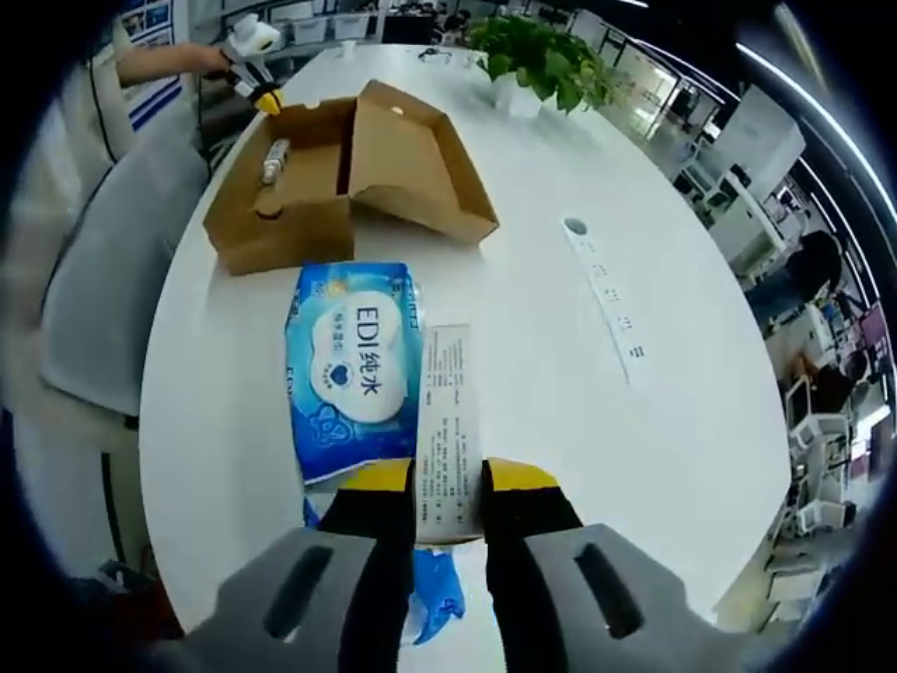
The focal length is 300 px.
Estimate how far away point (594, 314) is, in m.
0.332
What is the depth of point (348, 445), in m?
0.190
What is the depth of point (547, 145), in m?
0.538
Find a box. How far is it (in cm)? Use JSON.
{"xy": [384, 150], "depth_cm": 30.7}
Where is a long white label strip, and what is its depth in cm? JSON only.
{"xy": [450, 459], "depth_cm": 10.8}
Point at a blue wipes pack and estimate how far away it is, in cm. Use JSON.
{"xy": [353, 330], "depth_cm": 22.9}
